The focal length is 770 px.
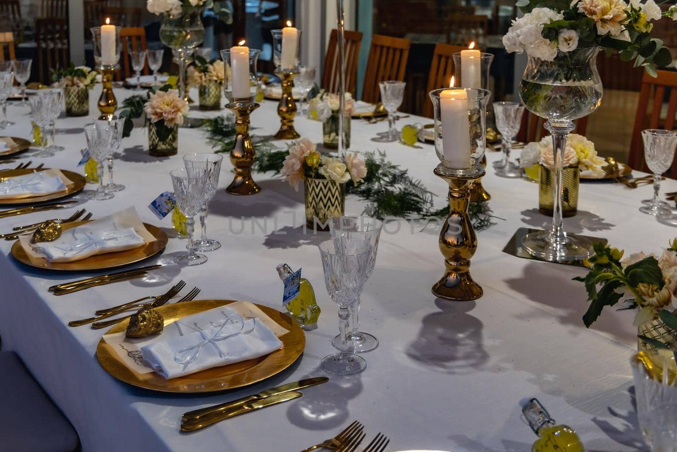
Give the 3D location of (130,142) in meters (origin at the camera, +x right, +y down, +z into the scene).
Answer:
(-0.71, -0.29, 2.63)

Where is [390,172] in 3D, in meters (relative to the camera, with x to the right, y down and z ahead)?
(0.14, -0.15, 2.11)

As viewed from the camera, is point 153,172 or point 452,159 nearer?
point 452,159

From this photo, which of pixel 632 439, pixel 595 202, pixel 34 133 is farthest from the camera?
pixel 34 133

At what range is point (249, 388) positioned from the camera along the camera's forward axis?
105 centimetres

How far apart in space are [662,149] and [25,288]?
142 cm

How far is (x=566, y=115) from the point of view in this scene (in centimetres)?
152

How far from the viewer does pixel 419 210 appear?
1.86 meters

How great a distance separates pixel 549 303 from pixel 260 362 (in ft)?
1.82

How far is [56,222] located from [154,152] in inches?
32.8

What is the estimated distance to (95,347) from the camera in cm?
117

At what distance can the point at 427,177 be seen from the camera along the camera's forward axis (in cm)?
216

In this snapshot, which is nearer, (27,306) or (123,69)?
(27,306)

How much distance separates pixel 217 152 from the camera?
245 cm

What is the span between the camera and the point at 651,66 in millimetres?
1486

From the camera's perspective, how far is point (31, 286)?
140cm

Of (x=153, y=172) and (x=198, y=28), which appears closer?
(x=153, y=172)

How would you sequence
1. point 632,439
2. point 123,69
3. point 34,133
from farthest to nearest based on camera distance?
point 123,69 > point 34,133 > point 632,439

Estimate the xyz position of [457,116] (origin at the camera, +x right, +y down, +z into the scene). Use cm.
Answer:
(20, -19, 130)

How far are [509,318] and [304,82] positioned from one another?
194 centimetres

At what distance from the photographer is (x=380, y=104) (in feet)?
9.96

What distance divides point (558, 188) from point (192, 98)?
224 cm

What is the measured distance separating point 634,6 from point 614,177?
2.61 feet
